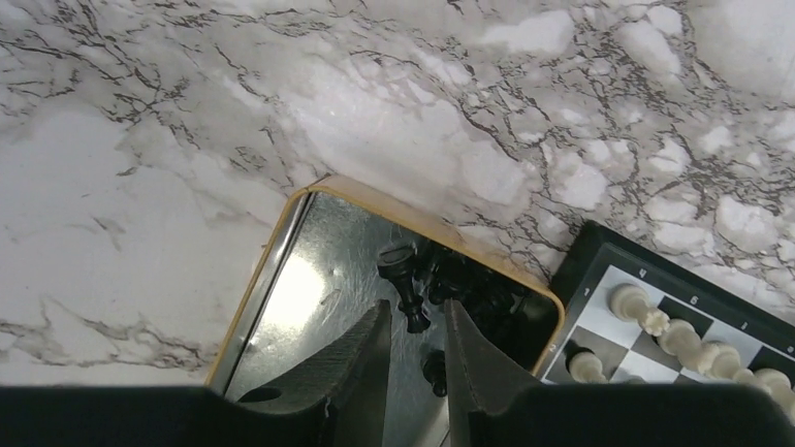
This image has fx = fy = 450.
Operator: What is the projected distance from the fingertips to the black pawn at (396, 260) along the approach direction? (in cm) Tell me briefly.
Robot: 4.5 centimeters forward.
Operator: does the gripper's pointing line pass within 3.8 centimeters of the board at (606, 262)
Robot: No
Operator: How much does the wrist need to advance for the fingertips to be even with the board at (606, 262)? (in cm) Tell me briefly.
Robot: Estimated 4.7 centimeters.
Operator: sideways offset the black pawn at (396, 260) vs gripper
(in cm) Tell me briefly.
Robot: Something like 1.1 centimeters left.
